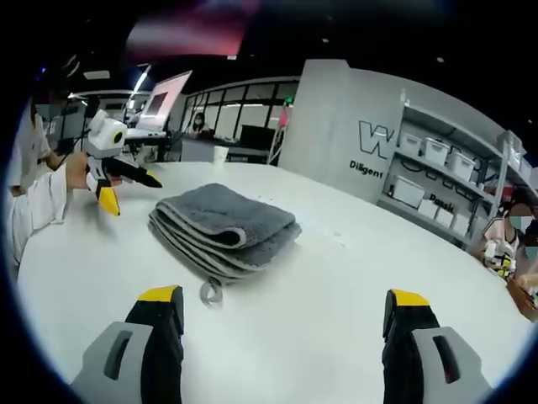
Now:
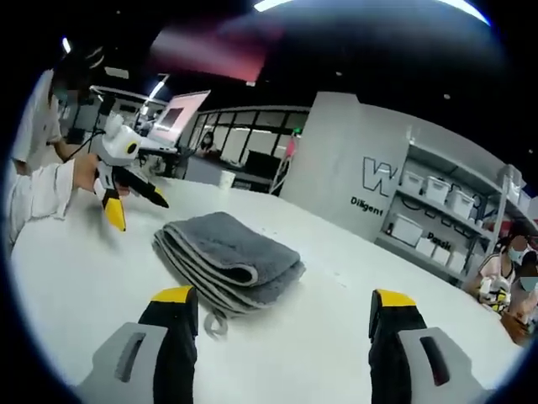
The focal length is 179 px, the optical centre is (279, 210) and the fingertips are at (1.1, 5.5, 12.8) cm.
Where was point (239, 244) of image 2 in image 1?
[231, 210]
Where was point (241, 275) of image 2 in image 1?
[230, 239]
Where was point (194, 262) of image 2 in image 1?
[186, 233]
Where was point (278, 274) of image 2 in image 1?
[270, 235]
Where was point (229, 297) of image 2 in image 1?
[221, 263]
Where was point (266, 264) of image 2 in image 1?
[255, 225]
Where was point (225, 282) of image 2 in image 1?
[216, 248]
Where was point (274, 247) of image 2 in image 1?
[266, 209]
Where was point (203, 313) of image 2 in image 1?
[199, 283]
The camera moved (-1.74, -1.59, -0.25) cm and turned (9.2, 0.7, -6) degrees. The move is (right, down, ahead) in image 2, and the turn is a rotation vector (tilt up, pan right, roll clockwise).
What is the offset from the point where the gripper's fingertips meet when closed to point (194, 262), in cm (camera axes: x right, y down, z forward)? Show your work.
In image 1: (186, 233)
Lens distortion: large, but it has little effect on this depth
Corrected for the turn = (186, 233) rotated by (-9.2, -0.7, 6) degrees = (177, 253)
Disparity in x = 177 - 194 = -17 px
Pixels from centre = 177 - 279 = -102 px
Depth = (focal length * move right - pixels from centre * move ahead) / disparity = (179 * (-1.74) - (-102) * (-0.25)) / (-17) = (-311.46 - 25.5) / (-17) = -336.96 / (-17) = 19.8 cm
Right of the camera ≈ -10.5 cm
Down from the camera ≈ 6.5 cm
From the fingertips = (right, down, depth) - fingertips = (-10.5, 6.5, 19.8) - (1.1, 5.5, 12.8) = (-11.6, 1.0, 7.0) cm
Between the fingers? no
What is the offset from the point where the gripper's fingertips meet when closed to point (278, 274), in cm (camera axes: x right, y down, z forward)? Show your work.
In image 1: (270, 235)
Lens distortion: small
Corrected for the turn = (270, 235) rotated by (-9.2, -0.7, 6) degrees = (263, 264)
Disparity in x = 263 - 278 = -15 px
Pixels from centre = 263 - 279 = -16 px
Depth = (focal length * move right - pixels from centre * move ahead) / disparity = (179 * (-1.74) - (-16) * (-0.25)) / (-15) = (-311.46 - 4) / (-15) = -315.46 / (-15) = 21.0 cm
Right of the camera ≈ -0.1 cm
Down from the camera ≈ 8.0 cm
From the fingertips = (right, down, depth) - fingertips = (-0.1, 8.0, 21.0) - (1.1, 5.5, 12.8) = (-1.2, 2.5, 8.2) cm
Between the fingers? no
